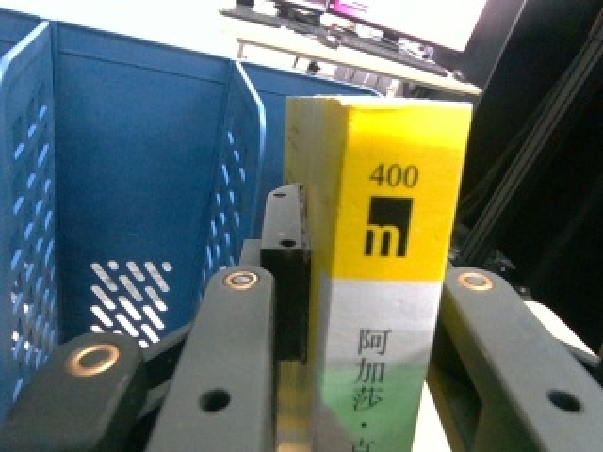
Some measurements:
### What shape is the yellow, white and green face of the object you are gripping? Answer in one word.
Rectangular

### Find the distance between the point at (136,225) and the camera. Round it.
approximately 10 inches

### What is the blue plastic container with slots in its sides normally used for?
It is normally used for holding, storing or carrying things.

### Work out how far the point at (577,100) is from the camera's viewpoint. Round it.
approximately 50 inches

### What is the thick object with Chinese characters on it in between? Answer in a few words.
The gripper's fingers

